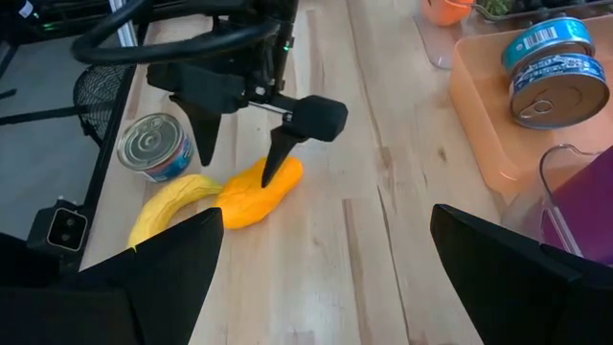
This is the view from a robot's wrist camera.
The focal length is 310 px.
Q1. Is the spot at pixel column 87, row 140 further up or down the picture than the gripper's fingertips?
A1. Up.

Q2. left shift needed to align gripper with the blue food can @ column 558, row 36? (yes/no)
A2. No.

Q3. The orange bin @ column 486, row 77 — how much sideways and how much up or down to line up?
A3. 233 mm right and 26 mm up.

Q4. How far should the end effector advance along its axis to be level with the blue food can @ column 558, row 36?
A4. 267 mm.

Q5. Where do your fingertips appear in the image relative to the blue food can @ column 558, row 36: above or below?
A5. Below.

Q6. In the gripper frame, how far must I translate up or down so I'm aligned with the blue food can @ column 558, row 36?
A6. 73 mm up.

